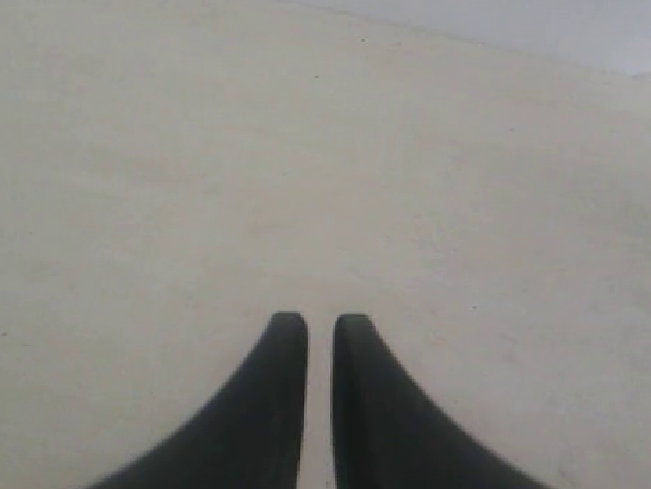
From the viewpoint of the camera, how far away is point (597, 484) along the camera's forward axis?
0.32m

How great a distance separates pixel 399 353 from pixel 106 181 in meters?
0.19

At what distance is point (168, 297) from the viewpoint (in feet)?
1.12

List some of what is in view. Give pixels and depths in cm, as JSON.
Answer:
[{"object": "pale beige table", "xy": [100, 152], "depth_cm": 41.4}]

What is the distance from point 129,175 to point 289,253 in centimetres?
10.8

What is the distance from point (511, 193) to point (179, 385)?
27.5 centimetres

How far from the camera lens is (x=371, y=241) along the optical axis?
1.334 ft

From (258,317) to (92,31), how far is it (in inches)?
11.83

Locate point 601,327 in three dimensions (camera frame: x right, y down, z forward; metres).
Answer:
(0.157, 0.047, 0.393)

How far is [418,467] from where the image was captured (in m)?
0.07

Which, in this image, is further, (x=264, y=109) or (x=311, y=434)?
(x=264, y=109)

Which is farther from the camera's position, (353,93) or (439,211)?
(353,93)

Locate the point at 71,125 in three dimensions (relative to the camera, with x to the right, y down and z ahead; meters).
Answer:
(-0.159, -0.074, 0.428)

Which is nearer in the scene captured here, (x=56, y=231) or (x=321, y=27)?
(x=56, y=231)

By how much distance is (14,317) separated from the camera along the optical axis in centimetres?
31.5

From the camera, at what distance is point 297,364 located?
0.10 m

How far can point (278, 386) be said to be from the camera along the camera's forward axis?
8.9cm

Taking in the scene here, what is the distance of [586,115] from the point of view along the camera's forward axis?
1.937ft
